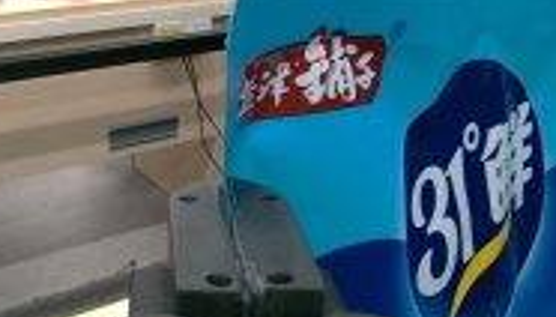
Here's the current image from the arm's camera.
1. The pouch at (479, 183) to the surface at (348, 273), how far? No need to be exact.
Approx. 0.04 m
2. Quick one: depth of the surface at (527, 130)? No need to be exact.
Approx. 0.18 m
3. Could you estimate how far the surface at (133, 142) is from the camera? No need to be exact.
Approx. 1.73 m
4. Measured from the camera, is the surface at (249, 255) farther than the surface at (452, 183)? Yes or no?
No
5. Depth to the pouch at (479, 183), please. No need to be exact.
Approx. 0.17 m
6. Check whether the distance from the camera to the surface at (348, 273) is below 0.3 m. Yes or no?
Yes
